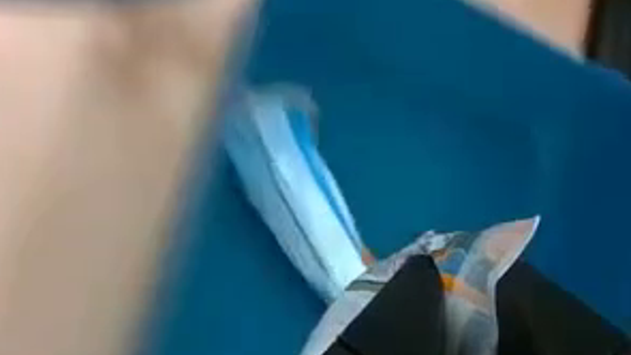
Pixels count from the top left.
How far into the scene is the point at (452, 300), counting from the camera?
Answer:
It's about 3.6 in away.
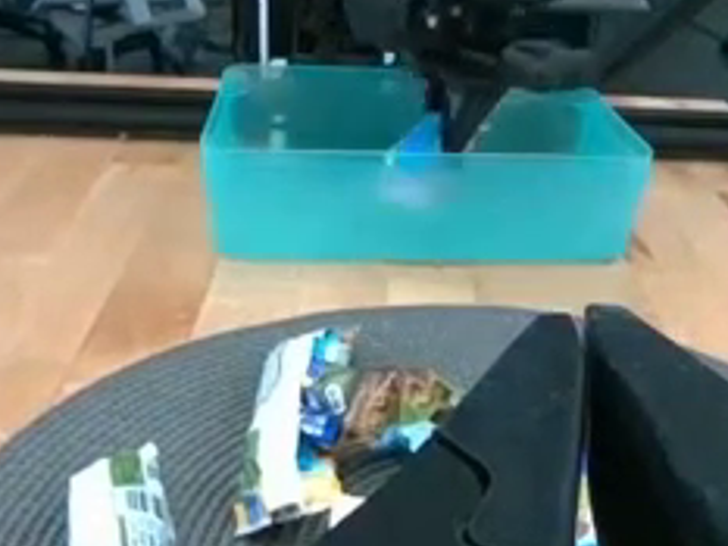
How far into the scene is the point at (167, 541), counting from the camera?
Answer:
It's about 13.6 in away.
